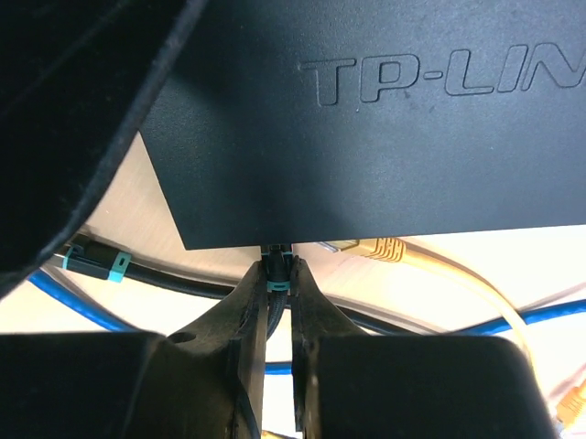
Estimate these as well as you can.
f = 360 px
depth from camera for point <541, 94>
A) 1.8 inches
B) 0.8 inches
C) 7.8 inches
D) 3.7 inches
-> D
How much more distant than point <37, 44> is point <212, 206>?
A) 1.4 inches
B) 2.9 inches
-> B
I'd like the distance from the camera to point <16, 311>.
A) 13.5 inches
B) 6.8 inches
C) 26.8 inches
-> B
Say the depth of point <263, 270>.
A) 3.6 inches
B) 5.2 inches
-> B
